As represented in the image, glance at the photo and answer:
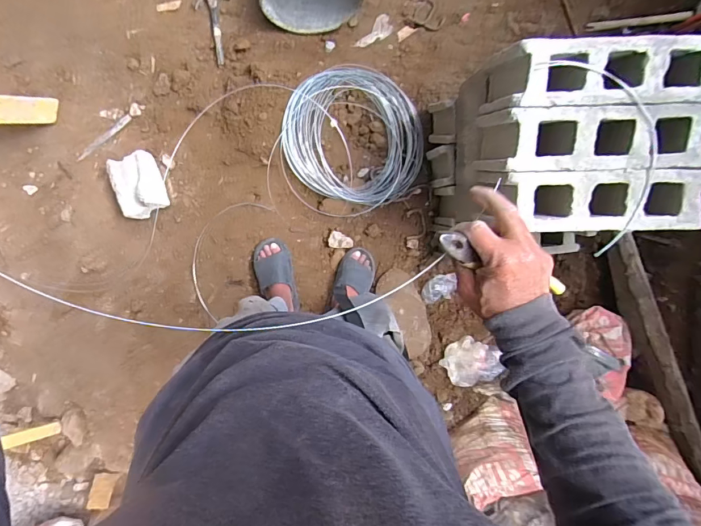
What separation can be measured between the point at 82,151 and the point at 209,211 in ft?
1.71

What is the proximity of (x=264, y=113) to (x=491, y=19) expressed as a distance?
840 millimetres

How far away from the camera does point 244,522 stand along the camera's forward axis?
9.04 inches

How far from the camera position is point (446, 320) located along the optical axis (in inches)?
57.99

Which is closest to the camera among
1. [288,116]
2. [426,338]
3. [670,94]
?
[670,94]

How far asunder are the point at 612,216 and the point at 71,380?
1687 mm

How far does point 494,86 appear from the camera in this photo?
0.98m

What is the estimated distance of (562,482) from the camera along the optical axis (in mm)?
384

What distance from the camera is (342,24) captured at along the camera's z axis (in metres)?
1.38

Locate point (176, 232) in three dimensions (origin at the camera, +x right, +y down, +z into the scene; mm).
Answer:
(-607, -105, 1367)

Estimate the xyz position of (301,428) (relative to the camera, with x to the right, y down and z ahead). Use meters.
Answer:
(-0.039, 0.128, 0.313)

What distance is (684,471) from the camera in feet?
4.31

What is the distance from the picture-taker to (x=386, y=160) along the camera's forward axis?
4.597 ft

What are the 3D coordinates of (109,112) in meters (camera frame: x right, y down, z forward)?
(-0.863, -0.535, 1.379)

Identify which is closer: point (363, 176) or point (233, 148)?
point (233, 148)

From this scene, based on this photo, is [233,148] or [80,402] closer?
[233,148]

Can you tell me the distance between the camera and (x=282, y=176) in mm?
1244

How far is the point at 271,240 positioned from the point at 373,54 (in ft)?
2.37

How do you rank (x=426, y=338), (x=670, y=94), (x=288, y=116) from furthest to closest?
(x=426, y=338) > (x=288, y=116) > (x=670, y=94)

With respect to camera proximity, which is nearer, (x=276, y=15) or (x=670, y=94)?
(x=670, y=94)

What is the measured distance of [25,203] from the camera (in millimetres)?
1330

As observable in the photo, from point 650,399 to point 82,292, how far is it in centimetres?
204.3

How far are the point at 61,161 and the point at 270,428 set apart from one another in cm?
148.3
